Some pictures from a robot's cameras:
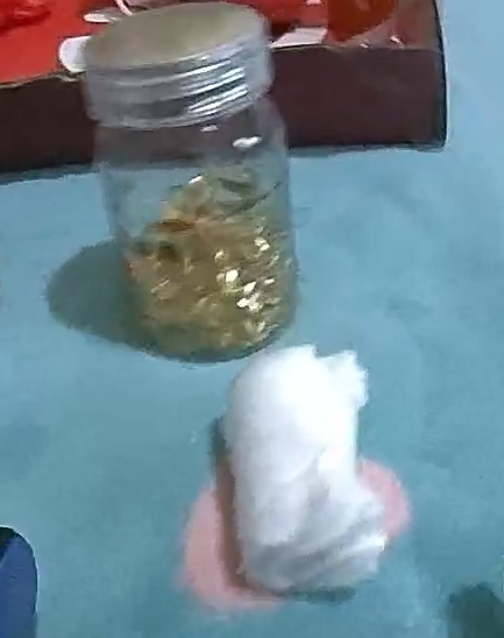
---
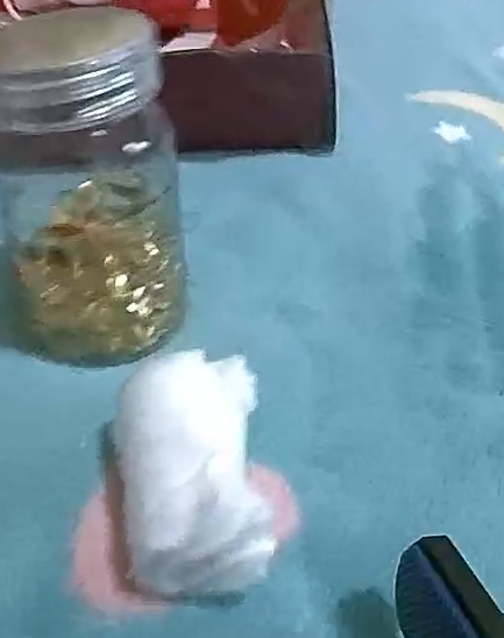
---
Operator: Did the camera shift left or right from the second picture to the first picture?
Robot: left
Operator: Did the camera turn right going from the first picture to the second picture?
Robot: yes
